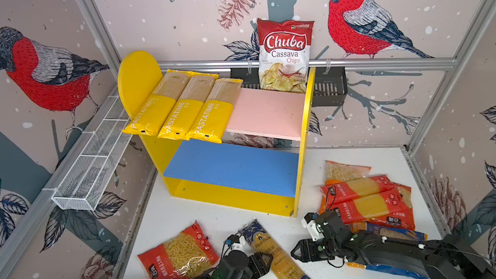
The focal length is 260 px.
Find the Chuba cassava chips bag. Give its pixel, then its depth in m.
(284, 46), 0.857 m
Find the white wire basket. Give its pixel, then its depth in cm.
(80, 189), 70.6 cm
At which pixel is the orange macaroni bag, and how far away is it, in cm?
(335, 173), 108.1 cm
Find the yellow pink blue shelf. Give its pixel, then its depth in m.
(258, 164), 0.990 m
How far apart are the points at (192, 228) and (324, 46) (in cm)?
78.9
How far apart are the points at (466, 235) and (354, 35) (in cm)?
80.1
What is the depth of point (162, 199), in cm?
106.4
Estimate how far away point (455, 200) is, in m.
0.98
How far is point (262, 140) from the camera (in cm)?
125.9
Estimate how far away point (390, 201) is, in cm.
97.3
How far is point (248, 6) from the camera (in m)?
0.84
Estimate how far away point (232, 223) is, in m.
0.98
